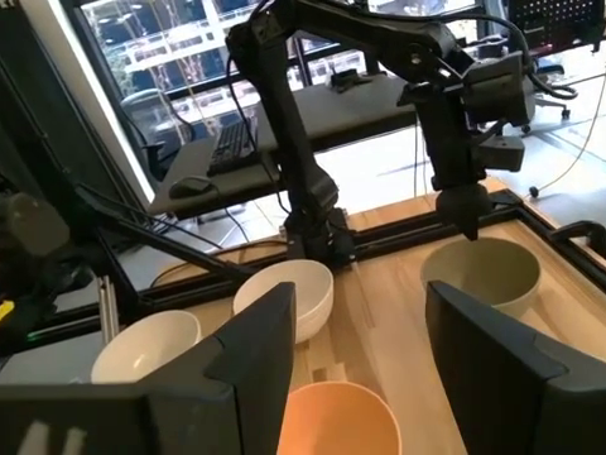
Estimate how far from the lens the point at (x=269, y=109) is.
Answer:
around 61.5 cm
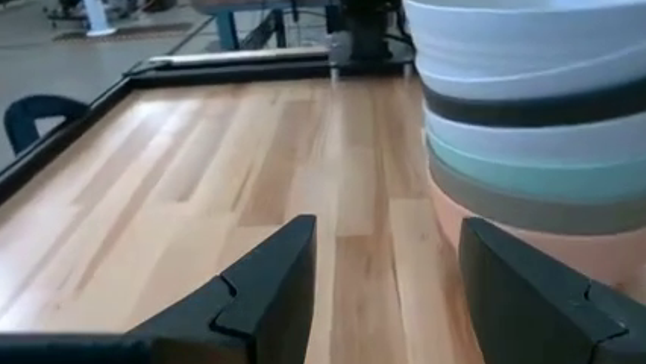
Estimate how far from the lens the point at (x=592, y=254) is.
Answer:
around 24.7 cm
